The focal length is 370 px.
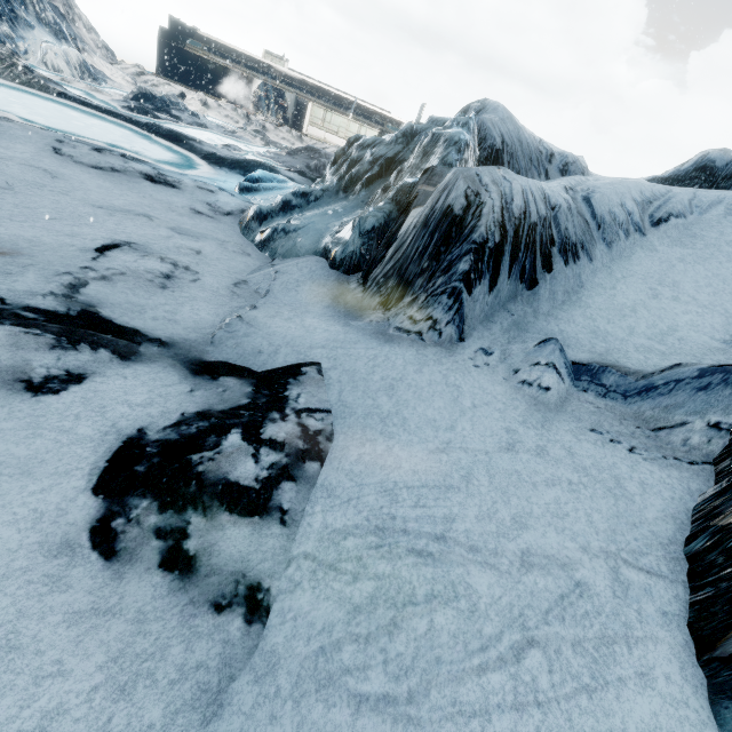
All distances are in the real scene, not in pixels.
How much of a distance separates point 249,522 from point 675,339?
5929mm

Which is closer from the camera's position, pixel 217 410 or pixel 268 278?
pixel 217 410

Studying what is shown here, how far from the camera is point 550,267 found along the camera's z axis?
5.95m

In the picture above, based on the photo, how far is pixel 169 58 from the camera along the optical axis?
3353cm

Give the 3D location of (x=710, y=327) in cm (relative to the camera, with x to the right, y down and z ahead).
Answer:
(499, -55, 529)

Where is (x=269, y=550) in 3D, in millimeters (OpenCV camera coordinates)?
(-744, 1421, 2816)

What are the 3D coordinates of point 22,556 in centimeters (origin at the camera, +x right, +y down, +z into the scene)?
(-225, 124, 239)

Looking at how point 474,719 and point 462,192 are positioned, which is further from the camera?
point 462,192

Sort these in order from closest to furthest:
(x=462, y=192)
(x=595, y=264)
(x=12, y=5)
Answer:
(x=462, y=192), (x=595, y=264), (x=12, y=5)

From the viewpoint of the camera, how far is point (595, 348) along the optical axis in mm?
4961

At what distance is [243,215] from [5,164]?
502 cm

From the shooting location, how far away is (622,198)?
7.61 meters

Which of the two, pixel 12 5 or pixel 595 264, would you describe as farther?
pixel 12 5

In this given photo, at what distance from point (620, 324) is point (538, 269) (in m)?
1.44

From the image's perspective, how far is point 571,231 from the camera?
20.4 feet

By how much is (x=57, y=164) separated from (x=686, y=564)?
543 inches

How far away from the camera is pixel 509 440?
150 inches

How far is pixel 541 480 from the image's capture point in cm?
338

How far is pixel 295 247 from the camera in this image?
867 cm

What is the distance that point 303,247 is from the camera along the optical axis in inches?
337

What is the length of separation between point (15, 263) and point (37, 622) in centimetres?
494

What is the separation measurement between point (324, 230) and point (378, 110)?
124ft

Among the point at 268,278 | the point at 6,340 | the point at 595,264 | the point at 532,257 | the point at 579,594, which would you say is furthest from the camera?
the point at 268,278
